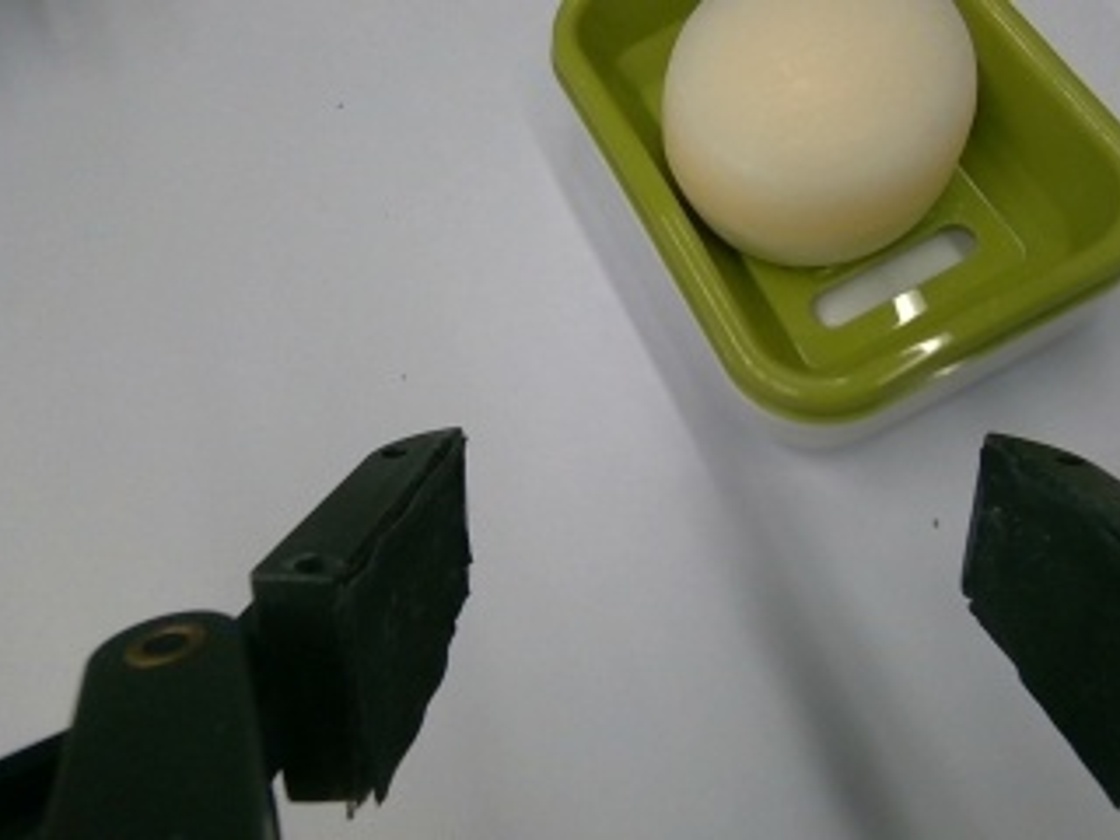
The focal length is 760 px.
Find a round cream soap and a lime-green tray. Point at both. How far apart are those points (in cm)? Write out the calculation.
Round cream soap: pixel (817, 117), depth ≈ 15.0 cm
Lime-green tray: pixel (1055, 190), depth ≈ 16.6 cm
Offset across the image ≈ 5.7 cm
Depth offset = 16.6 - 15.0 = 1.6 cm
Distance = √(offset across the image² + depth offset²) = √(5.7² + 1.6²) = 5.9 cm
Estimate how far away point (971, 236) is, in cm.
17.8
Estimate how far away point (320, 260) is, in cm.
21.9
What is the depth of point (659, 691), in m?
0.169
